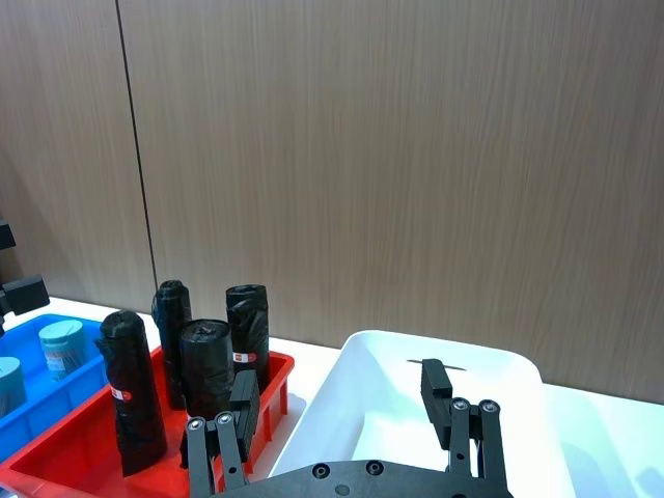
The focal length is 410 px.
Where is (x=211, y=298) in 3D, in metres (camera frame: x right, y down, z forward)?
(-0.203, 0.083, 0.698)

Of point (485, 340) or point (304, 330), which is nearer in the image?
point (485, 340)

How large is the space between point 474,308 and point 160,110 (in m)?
0.550

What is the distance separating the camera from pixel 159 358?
0.497 meters

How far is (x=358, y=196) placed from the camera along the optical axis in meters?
0.568

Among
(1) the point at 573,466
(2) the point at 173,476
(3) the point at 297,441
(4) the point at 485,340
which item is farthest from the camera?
(4) the point at 485,340

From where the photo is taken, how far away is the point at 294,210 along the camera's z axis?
604 millimetres

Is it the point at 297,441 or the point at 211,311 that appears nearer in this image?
the point at 297,441

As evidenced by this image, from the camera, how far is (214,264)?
67.5cm

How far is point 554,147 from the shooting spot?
475 mm

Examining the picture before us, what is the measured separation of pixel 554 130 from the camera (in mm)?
469

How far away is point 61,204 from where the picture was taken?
2.417 feet

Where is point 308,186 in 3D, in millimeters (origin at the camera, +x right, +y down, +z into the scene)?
(-31, -91, 586)

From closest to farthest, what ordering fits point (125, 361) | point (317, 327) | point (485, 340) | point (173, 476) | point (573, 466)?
1. point (125, 361)
2. point (173, 476)
3. point (573, 466)
4. point (485, 340)
5. point (317, 327)

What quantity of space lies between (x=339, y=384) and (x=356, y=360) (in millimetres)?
47

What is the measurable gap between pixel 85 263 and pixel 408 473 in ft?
2.663

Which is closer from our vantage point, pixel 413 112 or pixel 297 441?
pixel 297 441

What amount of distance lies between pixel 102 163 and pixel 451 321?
2.027ft

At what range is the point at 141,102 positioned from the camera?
0.629 m

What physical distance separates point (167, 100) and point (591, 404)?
28.74 inches

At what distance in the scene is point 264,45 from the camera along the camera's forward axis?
0.548 m

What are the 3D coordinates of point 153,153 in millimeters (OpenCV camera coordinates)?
(-283, -155, 649)

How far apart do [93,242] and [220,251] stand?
26.3 centimetres
